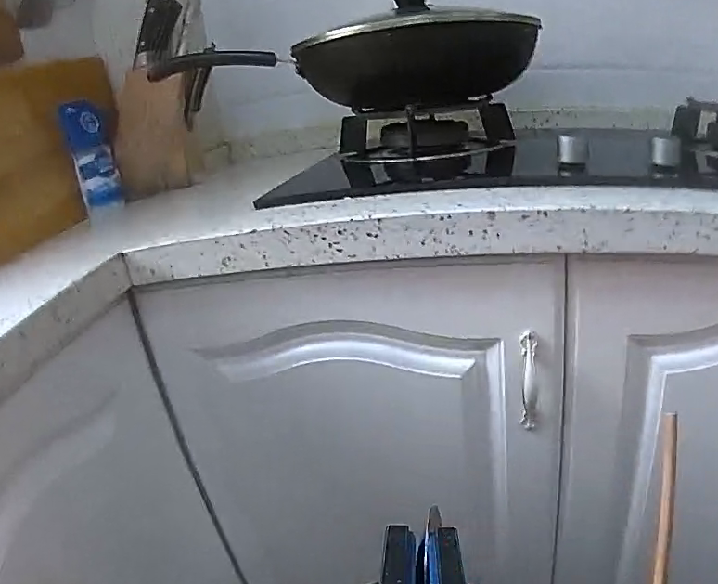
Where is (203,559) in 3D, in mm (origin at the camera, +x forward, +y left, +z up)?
(689, 217, -348)

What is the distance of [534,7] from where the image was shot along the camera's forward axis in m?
0.89

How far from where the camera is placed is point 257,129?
1098mm

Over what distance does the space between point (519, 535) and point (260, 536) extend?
0.35 metres

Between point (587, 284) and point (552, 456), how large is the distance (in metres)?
0.20

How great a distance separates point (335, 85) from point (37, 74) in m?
0.50

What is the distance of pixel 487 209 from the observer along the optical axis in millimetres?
464

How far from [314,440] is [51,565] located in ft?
1.05

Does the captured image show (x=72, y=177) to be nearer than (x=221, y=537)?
No

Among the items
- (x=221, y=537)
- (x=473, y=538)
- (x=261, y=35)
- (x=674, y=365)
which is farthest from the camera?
(x=261, y=35)

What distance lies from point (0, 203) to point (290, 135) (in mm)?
559

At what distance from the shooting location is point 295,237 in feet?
1.68

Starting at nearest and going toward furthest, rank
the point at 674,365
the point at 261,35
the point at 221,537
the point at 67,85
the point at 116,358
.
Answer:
the point at 674,365 → the point at 116,358 → the point at 221,537 → the point at 67,85 → the point at 261,35

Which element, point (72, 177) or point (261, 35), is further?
point (261, 35)

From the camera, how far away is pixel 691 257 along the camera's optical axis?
0.45 metres

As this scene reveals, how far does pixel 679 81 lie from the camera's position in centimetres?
87.0

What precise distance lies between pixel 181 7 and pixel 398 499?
844 mm

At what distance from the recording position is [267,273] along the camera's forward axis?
55.4 cm

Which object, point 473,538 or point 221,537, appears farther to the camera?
point 221,537

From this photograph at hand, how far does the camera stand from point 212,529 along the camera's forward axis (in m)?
0.72

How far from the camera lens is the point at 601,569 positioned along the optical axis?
2.023ft

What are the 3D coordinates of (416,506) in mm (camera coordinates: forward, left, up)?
(634, -66, -249)

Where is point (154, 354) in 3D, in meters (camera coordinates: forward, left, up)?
(0.631, 0.237, -0.064)
